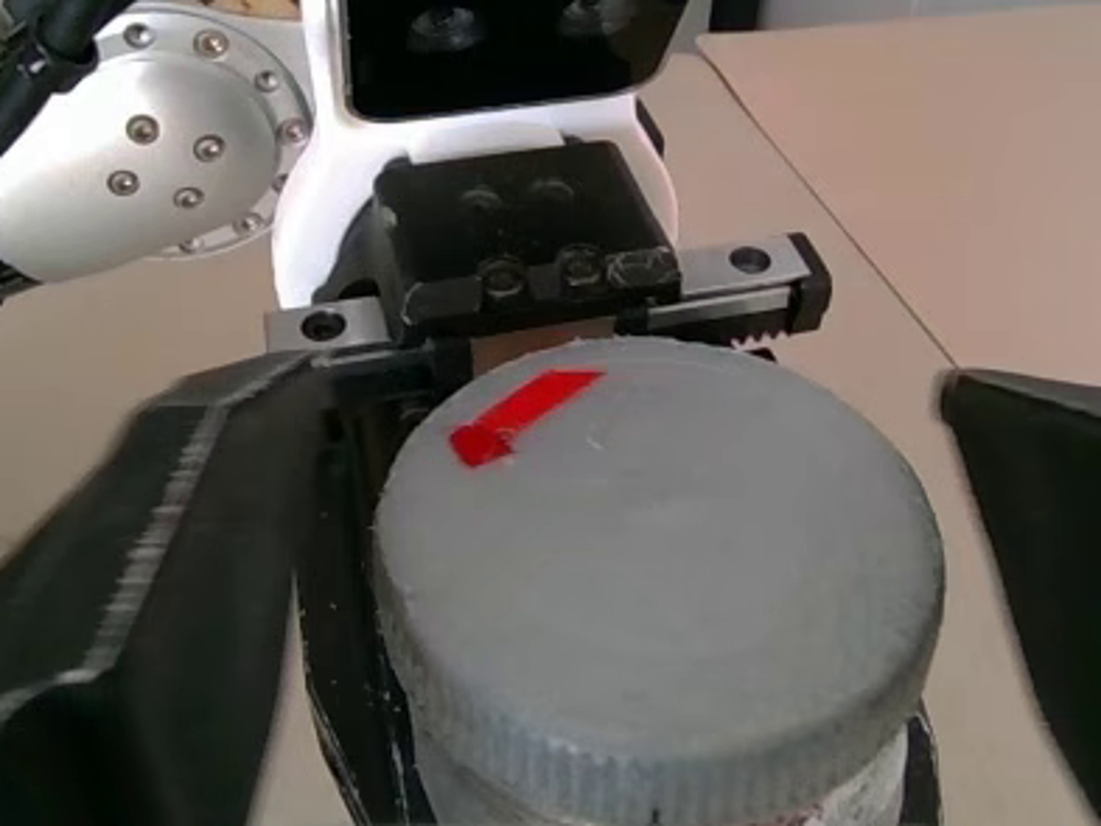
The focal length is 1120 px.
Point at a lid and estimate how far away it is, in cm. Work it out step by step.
Position in the image: (654, 572)
Endpoints: (382, 583), (942, 583)
Size in pixels = 942 - 382 = 560 px
True size ≈ 4.4 cm
Distance from the camera = focal length × true size / size in pixels = 1120 × 4.4 / 560 = 8.8 cm
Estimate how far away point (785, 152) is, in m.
0.577
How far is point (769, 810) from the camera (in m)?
0.075
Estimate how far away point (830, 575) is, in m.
0.086
